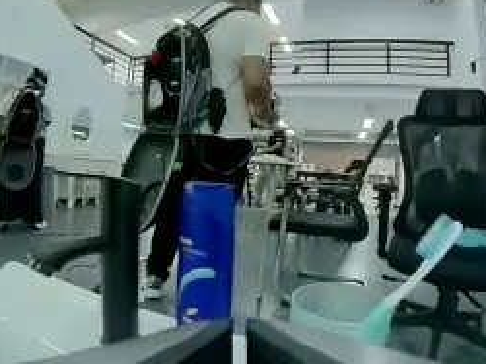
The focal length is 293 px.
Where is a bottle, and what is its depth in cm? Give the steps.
Pixel: (206, 252)
Edge pixels: (180, 252), (234, 254)
Apparent span = √((234 − 180)² + (254 − 252)²) = 54 px
Physical span ≈ 4.6 cm
Distance = focal length × physical span ÷ apparent span = 293 × 4.6 ÷ 54 = 25.0 cm
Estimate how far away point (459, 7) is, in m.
4.357
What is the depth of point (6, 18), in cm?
266.8
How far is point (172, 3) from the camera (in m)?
6.720
